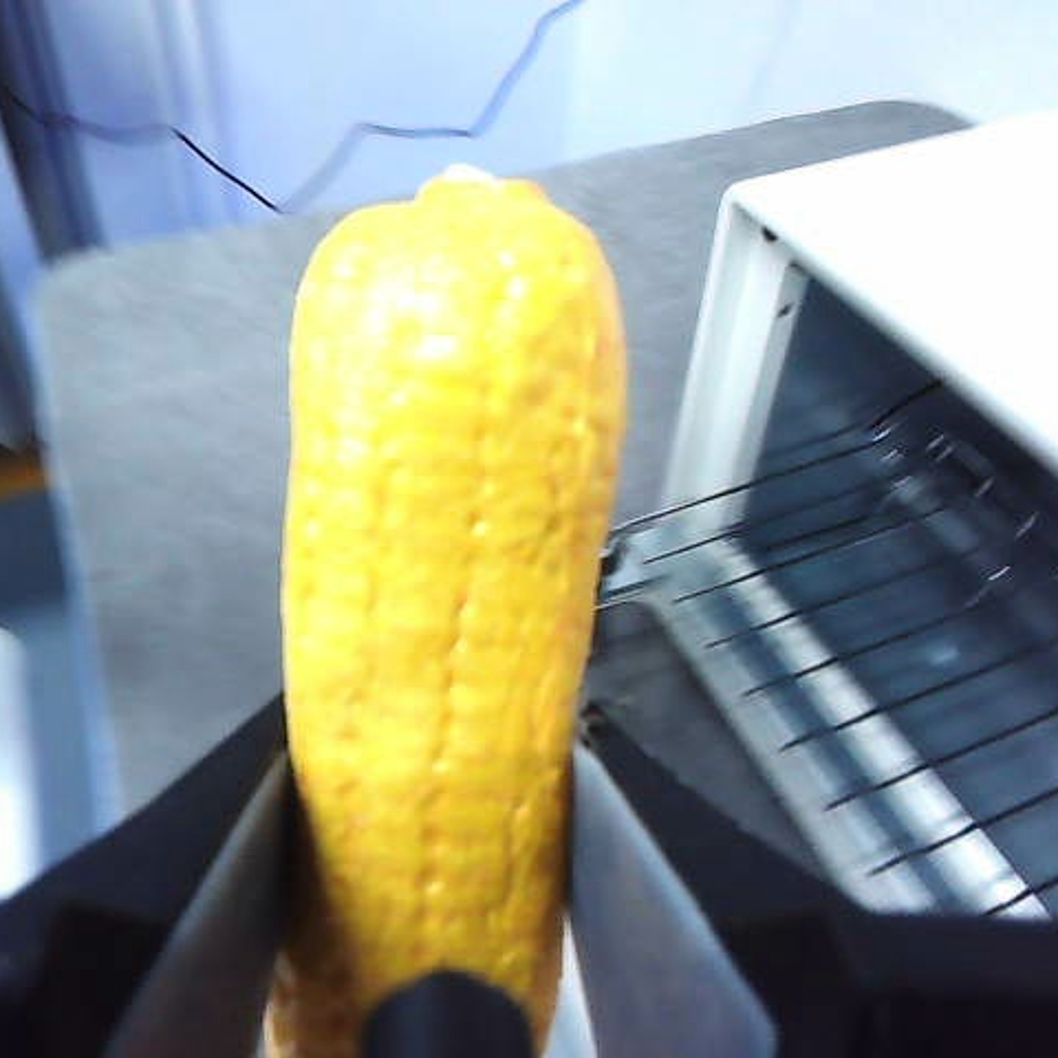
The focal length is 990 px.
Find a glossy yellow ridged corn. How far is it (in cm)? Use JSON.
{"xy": [448, 574], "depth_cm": 9.7}
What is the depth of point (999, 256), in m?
0.315
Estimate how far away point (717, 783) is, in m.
0.418
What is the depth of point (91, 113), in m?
1.093
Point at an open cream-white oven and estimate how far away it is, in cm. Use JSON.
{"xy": [944, 441], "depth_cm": 45.5}
